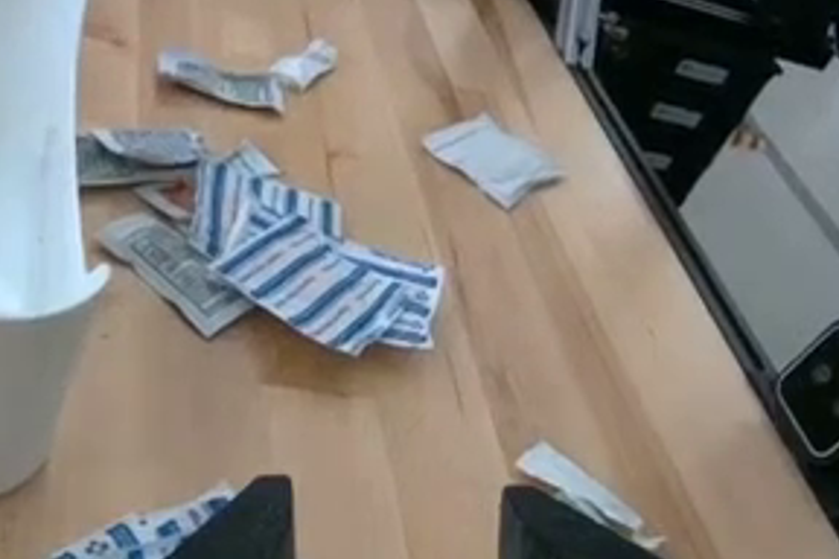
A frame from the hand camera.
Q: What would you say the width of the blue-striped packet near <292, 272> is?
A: Best guess: 6.3 centimetres.
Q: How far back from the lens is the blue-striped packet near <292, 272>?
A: The camera is 36.1 centimetres from the blue-striped packet near <292, 272>.
